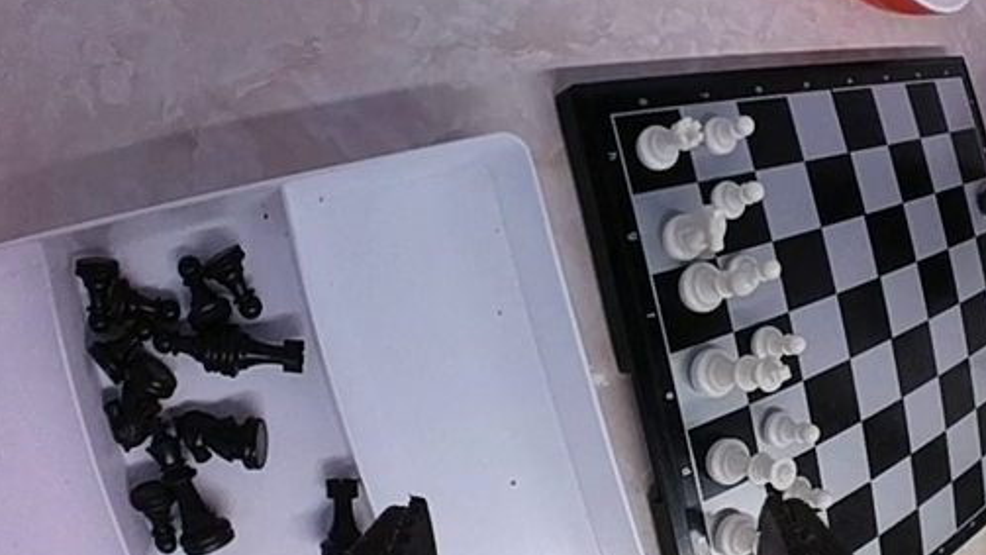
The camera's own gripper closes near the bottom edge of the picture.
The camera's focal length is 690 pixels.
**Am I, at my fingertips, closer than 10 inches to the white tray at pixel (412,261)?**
Yes

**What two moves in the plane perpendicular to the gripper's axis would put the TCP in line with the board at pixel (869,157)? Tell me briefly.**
You'd move 5.6 inches right and 1.6 inches down.

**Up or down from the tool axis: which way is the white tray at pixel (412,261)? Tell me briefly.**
Move down.

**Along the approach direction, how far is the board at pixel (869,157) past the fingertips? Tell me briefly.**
Looks like 9.5 inches.

